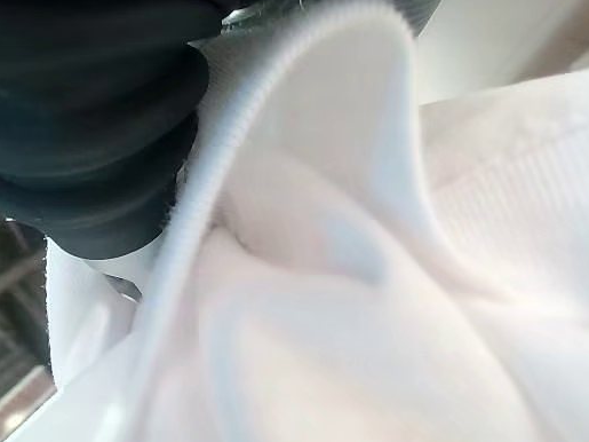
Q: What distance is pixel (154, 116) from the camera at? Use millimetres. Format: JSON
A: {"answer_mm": 54}
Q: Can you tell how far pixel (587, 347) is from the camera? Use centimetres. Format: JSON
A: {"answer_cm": 8.5}
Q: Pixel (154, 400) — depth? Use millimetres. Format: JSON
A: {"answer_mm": 73}
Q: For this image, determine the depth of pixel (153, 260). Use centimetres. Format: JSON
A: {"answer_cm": 8.2}
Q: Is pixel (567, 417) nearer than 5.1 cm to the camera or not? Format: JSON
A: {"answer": false}
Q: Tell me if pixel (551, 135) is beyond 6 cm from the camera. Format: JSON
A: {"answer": true}
